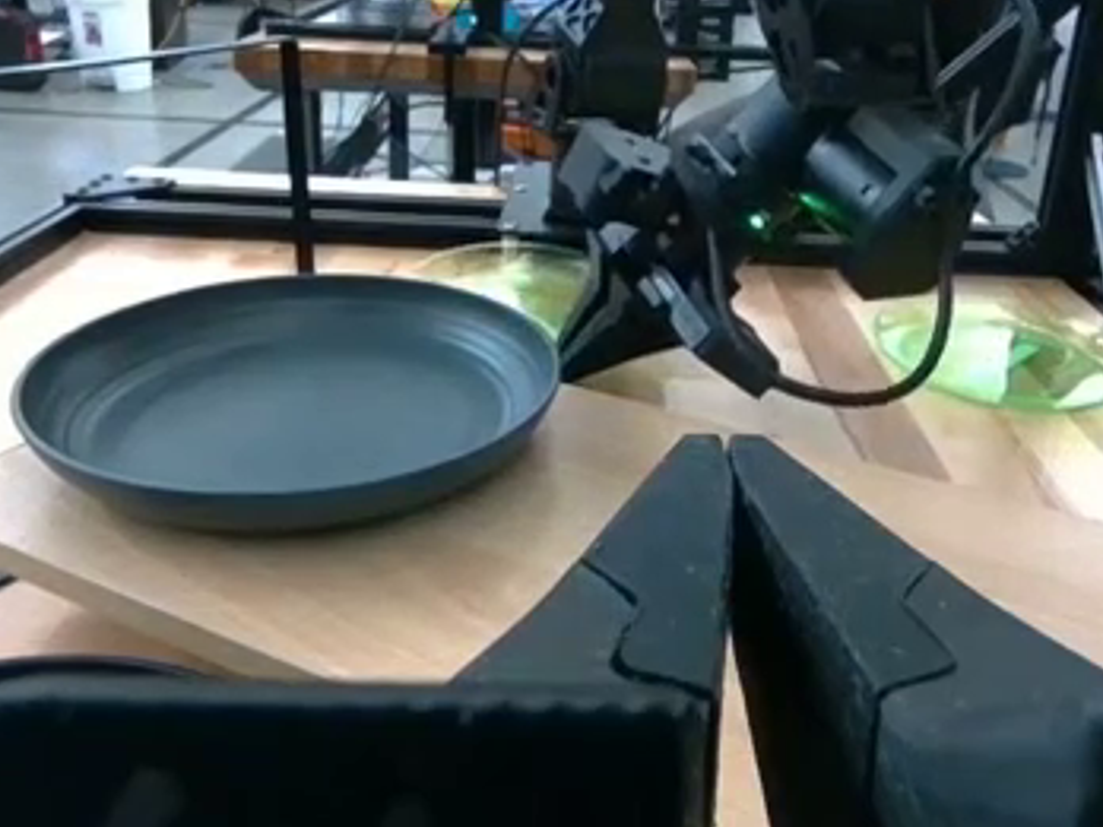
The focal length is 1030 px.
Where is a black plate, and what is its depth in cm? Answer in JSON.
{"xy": [293, 403], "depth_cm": 42.5}
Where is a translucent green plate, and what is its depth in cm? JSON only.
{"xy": [1038, 369], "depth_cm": 64.2}
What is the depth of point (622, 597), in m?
0.07
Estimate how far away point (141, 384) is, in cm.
41.6
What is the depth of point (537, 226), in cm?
77.5
